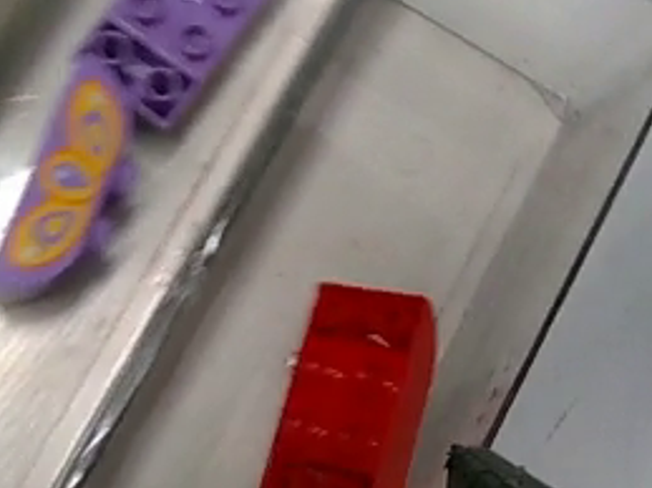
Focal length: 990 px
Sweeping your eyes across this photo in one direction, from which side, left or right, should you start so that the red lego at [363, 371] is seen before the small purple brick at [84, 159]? Right
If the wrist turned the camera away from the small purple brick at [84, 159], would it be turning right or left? Right
